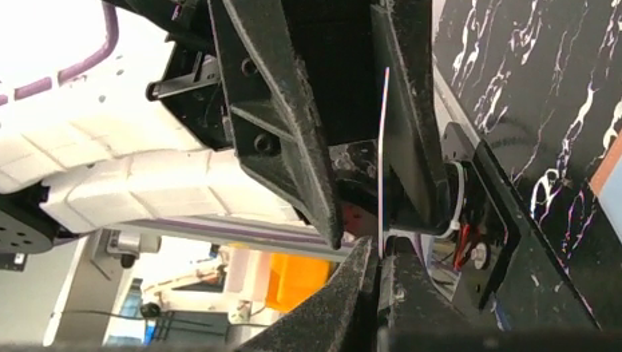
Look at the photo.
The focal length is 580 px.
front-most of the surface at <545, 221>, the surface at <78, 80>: surface at <545, 221>
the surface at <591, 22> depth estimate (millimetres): 316
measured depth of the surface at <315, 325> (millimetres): 86
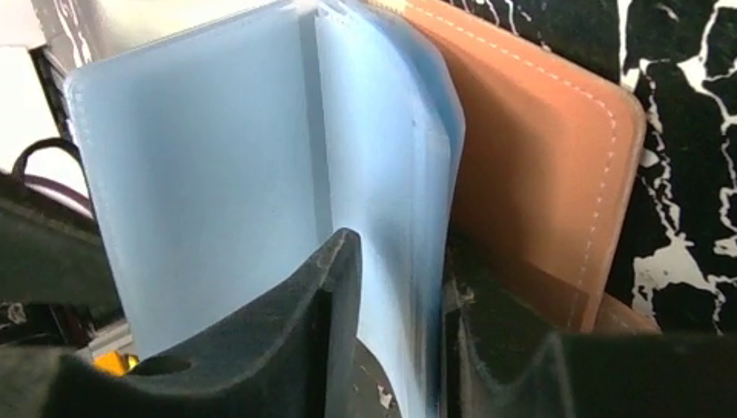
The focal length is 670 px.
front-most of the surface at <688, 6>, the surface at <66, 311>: surface at <688, 6>
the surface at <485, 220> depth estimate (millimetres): 134
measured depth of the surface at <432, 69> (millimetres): 121
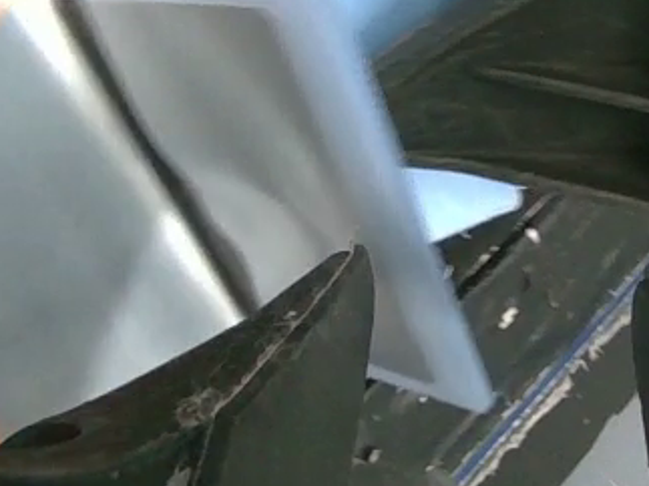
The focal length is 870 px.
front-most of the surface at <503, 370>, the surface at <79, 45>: surface at <79, 45>
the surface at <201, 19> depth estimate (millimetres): 146
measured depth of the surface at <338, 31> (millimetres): 133
